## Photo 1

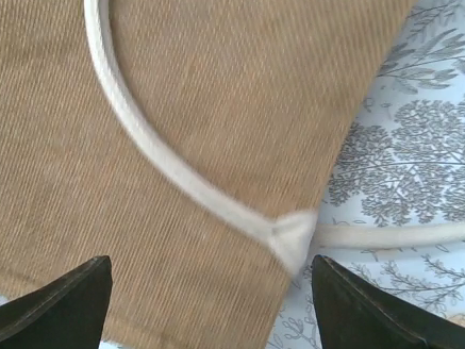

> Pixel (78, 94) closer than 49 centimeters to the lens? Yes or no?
Yes
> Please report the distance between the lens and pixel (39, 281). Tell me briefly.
In camera coordinates, pixel (39, 281) has a depth of 22.4 centimeters.
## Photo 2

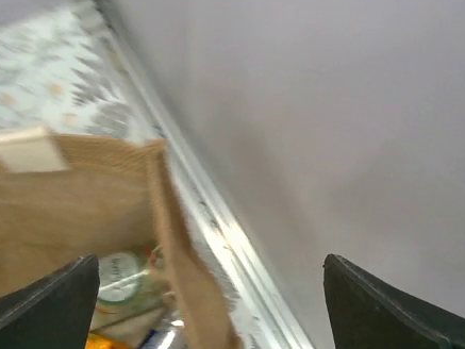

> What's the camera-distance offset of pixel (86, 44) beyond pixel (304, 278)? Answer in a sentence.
Pixel (86, 44) sits deeper in the scene than pixel (304, 278), by 13.0 centimeters.
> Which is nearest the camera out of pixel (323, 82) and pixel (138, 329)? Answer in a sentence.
Out of pixel (323, 82) and pixel (138, 329), closest to the camera is pixel (323, 82).
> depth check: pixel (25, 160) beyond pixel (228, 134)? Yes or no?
No
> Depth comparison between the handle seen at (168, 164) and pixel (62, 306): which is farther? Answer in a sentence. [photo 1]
Between the handle seen at (168, 164) and pixel (62, 306), the greater distance from the camera belongs to the handle seen at (168, 164).
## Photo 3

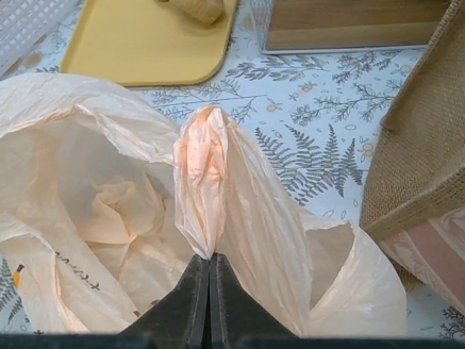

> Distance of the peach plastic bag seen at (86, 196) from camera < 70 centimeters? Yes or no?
Yes
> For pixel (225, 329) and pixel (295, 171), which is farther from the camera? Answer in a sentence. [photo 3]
Seen from the camera, of pixel (225, 329) and pixel (295, 171) the further one is pixel (295, 171).
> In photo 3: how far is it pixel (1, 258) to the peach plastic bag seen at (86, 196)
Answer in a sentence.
From pixel (1, 258) to the peach plastic bag seen at (86, 196) it is 16.3 centimeters.
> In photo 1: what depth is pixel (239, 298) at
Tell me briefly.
Pixel (239, 298) appears at a camera distance of 21.4 centimeters.
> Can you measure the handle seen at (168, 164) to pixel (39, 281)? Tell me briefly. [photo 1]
Straight-line distance, the handle seen at (168, 164) to pixel (39, 281): 9.9 centimeters.
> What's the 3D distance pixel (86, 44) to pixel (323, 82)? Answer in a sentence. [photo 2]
A straight line from pixel (86, 44) to pixel (323, 82) would be 40.2 centimeters long.
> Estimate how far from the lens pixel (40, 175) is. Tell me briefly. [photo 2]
The range from the camera to pixel (40, 175) is 27.5 centimeters.
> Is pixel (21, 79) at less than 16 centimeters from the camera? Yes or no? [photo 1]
No
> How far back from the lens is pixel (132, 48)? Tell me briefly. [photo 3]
Looking through the camera, pixel (132, 48) is about 53.0 centimeters away.
